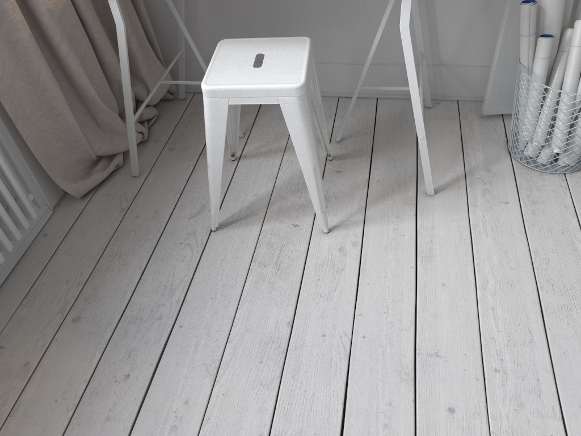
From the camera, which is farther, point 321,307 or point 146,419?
point 321,307

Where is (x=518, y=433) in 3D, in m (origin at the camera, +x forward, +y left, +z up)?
(1.19, -0.54, -0.51)

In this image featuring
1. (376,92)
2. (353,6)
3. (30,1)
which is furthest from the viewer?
(376,92)

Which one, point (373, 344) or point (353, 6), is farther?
point (353, 6)

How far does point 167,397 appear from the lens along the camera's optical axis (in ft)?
4.34

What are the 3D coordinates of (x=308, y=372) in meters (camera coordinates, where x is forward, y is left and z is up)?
(1.34, -0.05, -0.42)

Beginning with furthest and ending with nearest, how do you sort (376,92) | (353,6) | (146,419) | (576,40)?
(376,92) > (353,6) > (576,40) > (146,419)

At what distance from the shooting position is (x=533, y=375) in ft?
4.23

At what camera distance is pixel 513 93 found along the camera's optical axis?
2.00 metres

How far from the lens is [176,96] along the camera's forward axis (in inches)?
94.8

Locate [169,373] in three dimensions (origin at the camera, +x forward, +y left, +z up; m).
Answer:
(1.37, 0.33, -0.43)

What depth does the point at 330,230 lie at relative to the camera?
5.60 feet

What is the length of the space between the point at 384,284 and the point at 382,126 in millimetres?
827

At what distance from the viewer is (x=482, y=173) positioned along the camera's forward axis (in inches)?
72.9

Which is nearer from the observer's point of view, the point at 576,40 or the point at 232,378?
the point at 232,378

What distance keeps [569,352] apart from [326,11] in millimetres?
1508

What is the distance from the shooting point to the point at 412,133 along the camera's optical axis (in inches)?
81.1

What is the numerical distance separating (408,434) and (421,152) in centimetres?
88

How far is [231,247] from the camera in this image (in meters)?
1.68

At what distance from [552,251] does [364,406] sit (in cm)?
79

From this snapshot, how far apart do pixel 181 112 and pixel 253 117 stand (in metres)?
0.34

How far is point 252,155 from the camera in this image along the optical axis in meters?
2.03

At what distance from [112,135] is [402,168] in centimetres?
114
